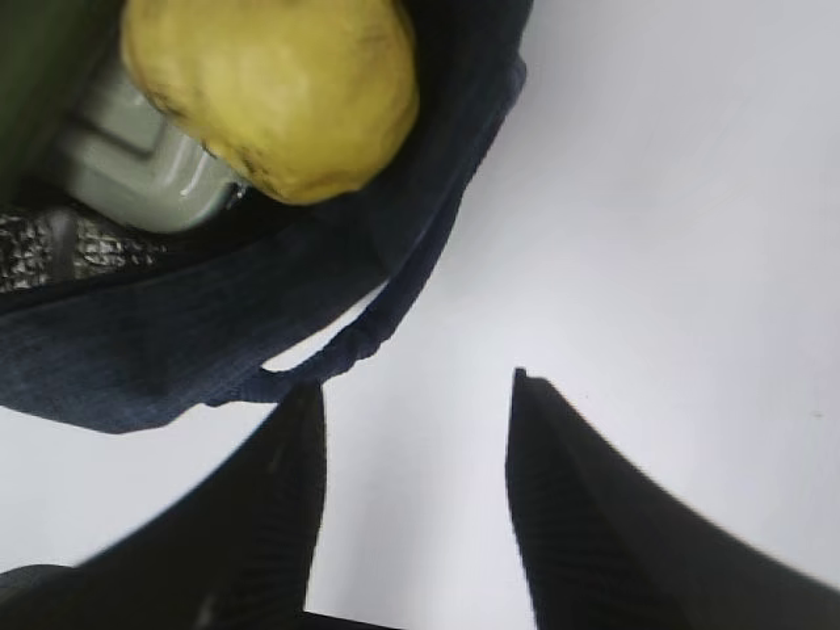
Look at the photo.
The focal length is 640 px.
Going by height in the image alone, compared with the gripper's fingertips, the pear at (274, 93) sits higher.
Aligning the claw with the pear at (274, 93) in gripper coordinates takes 3.1 cm left and 5.3 cm up.
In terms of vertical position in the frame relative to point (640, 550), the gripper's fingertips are further up.
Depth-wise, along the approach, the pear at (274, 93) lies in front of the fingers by 5.3 cm.
